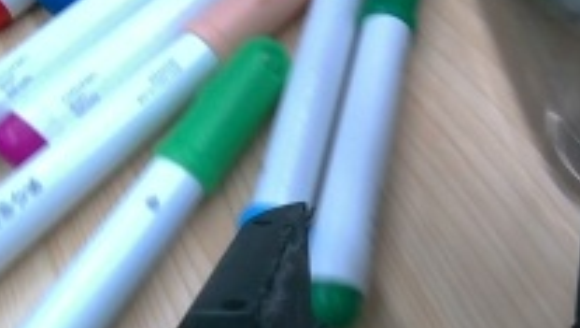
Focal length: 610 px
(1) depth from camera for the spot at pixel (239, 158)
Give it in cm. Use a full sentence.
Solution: The spot at pixel (239, 158) lies at roughly 17.0 cm from the camera.
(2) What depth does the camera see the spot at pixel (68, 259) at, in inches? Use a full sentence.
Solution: The spot at pixel (68, 259) sits 6.3 in from the camera.
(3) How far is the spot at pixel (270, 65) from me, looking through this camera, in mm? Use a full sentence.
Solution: The spot at pixel (270, 65) sits 170 mm from the camera.
